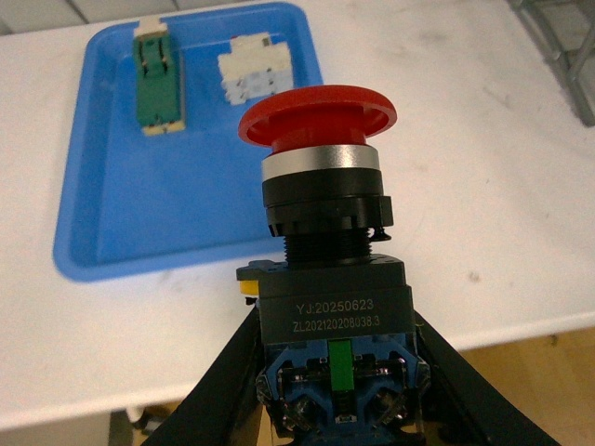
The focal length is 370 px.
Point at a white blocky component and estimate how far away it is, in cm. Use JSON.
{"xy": [248, 72], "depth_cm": 37.4}
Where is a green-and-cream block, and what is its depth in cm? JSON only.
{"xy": [157, 84], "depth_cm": 38.2}
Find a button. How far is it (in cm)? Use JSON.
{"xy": [320, 232], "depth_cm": 7.8}
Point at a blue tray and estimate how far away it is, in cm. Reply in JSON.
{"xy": [122, 223], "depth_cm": 34.7}
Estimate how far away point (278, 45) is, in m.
0.389
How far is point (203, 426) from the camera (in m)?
0.061
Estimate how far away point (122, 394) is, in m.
0.287
